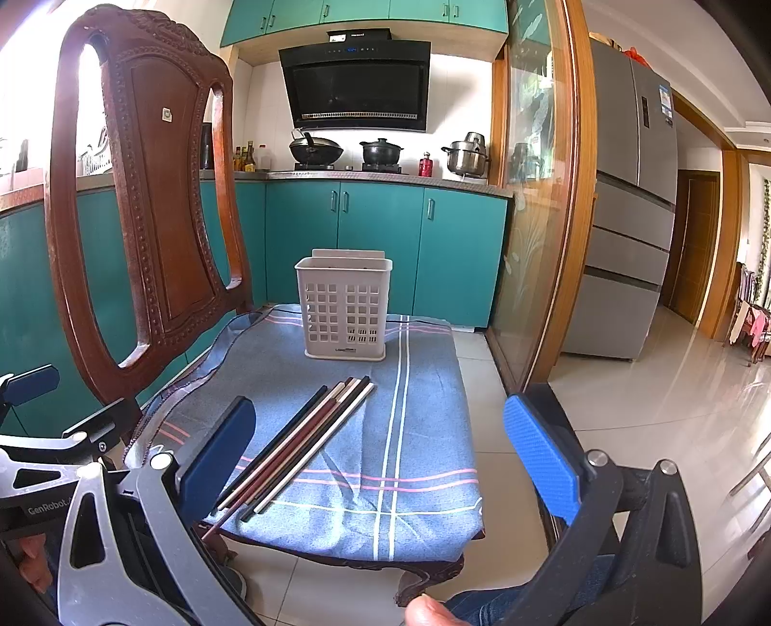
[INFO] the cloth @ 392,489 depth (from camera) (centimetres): 25
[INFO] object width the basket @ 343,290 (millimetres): 134
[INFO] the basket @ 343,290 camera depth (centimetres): 44
